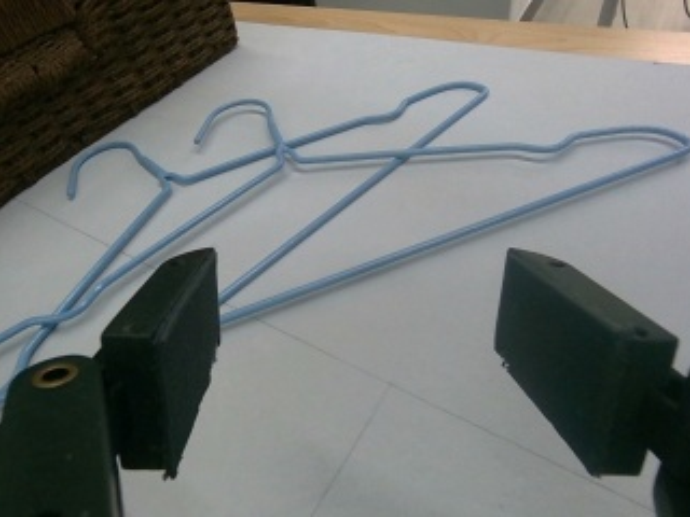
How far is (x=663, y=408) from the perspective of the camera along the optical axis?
0.231 ft

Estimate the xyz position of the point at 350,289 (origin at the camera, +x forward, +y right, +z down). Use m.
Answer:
(0.225, 0.002, 0.015)

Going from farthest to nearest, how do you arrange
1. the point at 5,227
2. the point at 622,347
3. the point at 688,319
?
1. the point at 5,227
2. the point at 688,319
3. the point at 622,347

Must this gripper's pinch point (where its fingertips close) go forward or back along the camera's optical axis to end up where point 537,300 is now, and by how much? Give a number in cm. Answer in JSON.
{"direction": "back", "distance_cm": 2.1}

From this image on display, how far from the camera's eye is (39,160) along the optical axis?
31.8 centimetres

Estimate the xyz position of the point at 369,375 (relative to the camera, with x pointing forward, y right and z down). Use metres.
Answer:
(0.193, 0.010, 0.048)

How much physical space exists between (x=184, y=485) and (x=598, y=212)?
22.6cm

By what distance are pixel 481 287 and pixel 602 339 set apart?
0.145 m

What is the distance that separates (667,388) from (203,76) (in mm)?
413

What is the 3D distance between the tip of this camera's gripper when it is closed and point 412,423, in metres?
0.089

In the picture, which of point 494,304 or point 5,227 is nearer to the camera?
point 494,304

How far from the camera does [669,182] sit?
9.87 inches

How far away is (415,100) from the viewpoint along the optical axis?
0.333 metres

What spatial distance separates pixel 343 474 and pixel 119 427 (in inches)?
4.55

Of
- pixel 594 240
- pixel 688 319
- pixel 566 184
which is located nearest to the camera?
pixel 688 319

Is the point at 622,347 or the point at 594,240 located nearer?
the point at 622,347

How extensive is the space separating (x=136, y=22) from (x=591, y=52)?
36.2 centimetres

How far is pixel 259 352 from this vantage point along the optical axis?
0.678ft

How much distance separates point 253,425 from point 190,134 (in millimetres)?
237

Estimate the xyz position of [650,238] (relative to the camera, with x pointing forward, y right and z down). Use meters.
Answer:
(0.227, 0.142, -0.010)

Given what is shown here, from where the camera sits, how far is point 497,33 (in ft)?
1.433

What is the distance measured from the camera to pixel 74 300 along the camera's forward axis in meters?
0.239

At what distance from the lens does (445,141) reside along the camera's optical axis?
0.299 m

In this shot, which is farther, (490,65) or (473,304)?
(490,65)

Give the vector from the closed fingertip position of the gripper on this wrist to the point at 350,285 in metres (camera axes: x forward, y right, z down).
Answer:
(0.115, 0.000, 0.007)

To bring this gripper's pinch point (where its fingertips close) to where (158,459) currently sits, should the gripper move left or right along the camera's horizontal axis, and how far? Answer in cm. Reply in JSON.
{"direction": "left", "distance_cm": 3.1}

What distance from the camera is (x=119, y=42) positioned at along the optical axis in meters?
0.342
